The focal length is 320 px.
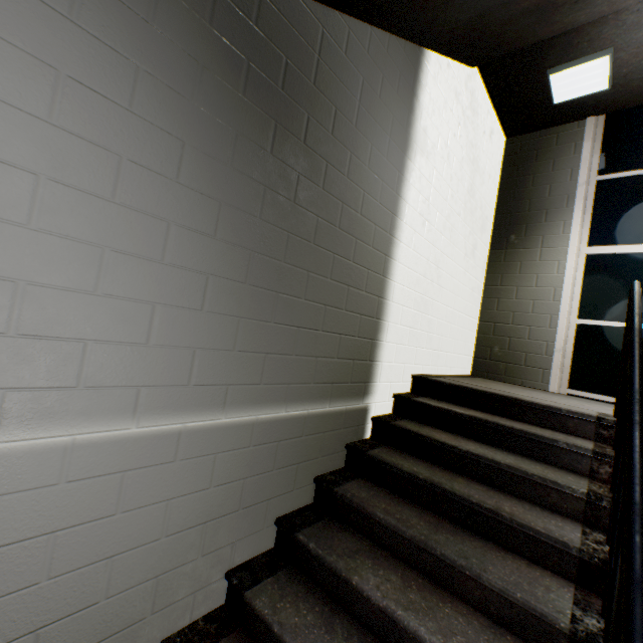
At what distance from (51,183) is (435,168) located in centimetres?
293

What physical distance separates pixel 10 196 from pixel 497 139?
5.10 meters

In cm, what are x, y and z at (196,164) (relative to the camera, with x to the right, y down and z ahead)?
(-52, -66, 134)

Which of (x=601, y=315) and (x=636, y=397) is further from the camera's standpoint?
(x=601, y=315)

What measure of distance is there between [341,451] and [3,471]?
181 centimetres

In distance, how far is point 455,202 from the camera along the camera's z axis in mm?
3436

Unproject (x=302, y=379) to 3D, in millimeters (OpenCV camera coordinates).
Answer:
(-113, 351, 1953)

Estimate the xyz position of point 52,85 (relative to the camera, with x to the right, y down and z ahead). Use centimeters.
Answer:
(-83, -73, 99)

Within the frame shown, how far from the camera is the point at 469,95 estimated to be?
135 inches

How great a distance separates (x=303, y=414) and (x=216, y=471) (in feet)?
1.99

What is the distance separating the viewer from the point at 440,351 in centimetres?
354

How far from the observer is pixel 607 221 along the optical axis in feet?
12.5

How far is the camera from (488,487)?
6.48ft

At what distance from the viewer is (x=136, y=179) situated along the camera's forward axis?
118 centimetres

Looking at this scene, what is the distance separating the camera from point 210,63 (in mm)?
1345

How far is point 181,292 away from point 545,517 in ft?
7.03

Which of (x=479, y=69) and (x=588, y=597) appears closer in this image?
(x=588, y=597)

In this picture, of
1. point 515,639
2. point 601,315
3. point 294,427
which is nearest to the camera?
point 515,639

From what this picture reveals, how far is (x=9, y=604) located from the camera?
3.41ft

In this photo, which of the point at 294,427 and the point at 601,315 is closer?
the point at 294,427

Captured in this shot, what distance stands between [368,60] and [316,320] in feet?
5.72

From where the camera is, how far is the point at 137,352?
1.25 metres

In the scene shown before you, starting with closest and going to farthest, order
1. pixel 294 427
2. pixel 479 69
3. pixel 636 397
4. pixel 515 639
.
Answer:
1. pixel 636 397
2. pixel 515 639
3. pixel 294 427
4. pixel 479 69
